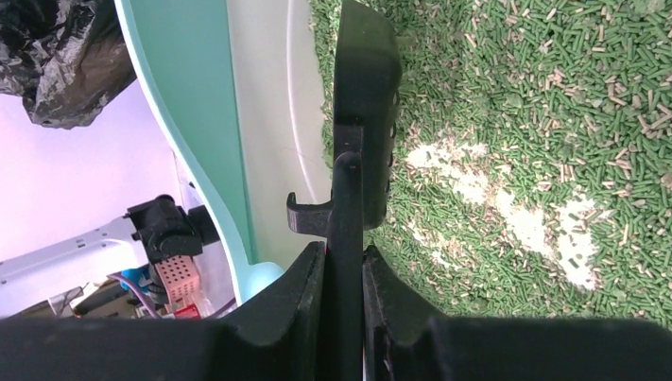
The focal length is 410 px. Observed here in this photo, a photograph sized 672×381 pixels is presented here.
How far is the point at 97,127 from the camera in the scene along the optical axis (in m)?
0.784

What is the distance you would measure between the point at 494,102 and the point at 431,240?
12.0 centimetres

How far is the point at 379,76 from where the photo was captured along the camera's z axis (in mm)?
157

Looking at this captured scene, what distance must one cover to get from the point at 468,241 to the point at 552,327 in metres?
0.252

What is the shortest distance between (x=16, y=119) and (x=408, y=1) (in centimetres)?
73.7

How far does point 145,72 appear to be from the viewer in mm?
231

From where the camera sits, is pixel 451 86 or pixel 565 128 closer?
pixel 565 128

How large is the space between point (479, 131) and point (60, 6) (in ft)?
0.820

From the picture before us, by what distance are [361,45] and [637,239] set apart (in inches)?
5.98

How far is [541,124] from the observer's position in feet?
0.675

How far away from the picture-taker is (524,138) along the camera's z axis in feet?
0.708

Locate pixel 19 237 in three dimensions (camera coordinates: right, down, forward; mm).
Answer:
(-600, 90, 788)

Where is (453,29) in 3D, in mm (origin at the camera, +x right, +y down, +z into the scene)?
(65, -89, 225)

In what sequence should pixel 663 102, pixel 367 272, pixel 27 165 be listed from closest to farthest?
pixel 367 272 → pixel 663 102 → pixel 27 165

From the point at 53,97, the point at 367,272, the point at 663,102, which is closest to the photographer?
the point at 367,272

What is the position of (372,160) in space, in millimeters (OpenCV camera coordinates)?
(15, -12, 165)

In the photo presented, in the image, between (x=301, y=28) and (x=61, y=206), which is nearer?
(x=301, y=28)

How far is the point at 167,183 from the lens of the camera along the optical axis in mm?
928

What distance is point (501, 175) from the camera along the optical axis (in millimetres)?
237

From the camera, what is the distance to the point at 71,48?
25.5 centimetres

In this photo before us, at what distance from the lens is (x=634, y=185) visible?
177 millimetres

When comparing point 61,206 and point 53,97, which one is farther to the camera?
point 61,206

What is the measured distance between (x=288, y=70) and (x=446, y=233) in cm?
16.9
